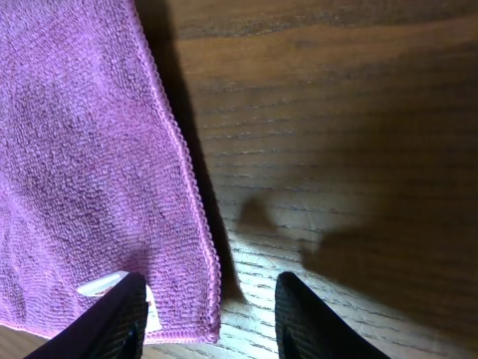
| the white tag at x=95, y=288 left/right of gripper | left |
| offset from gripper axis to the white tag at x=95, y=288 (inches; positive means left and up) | (1.8, -1.0) |
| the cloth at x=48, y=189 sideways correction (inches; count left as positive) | 2.6 |
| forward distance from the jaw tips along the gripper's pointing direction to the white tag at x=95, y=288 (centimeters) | 2.9 |
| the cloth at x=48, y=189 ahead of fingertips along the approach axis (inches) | 1.9 |
